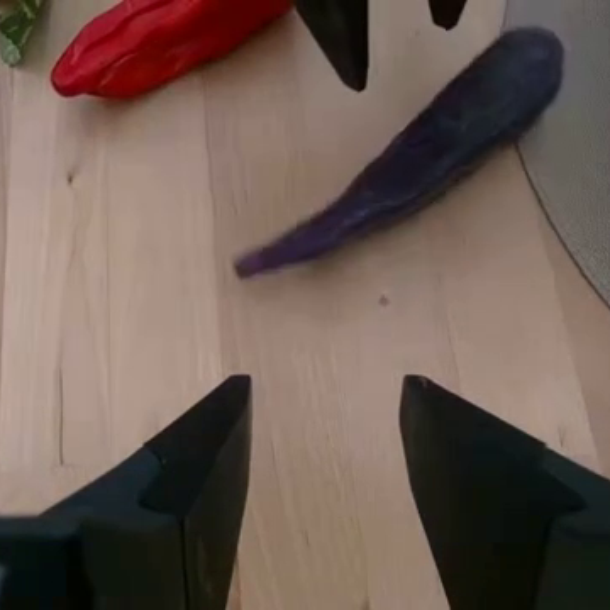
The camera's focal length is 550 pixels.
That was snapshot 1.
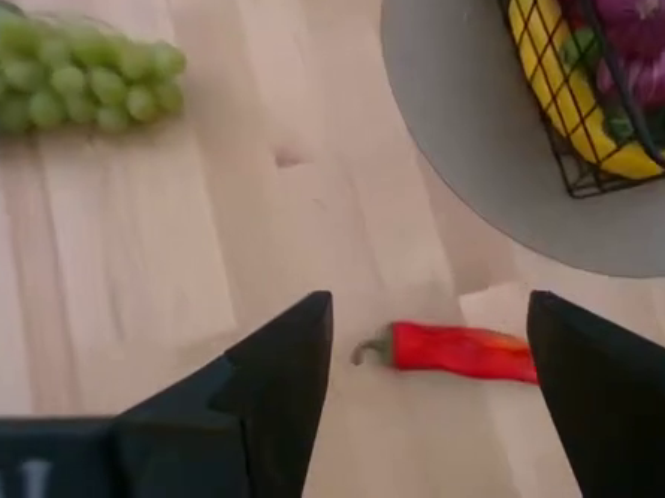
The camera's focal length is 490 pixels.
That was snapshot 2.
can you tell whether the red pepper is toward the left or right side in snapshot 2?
right
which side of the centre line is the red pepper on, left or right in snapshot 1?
left
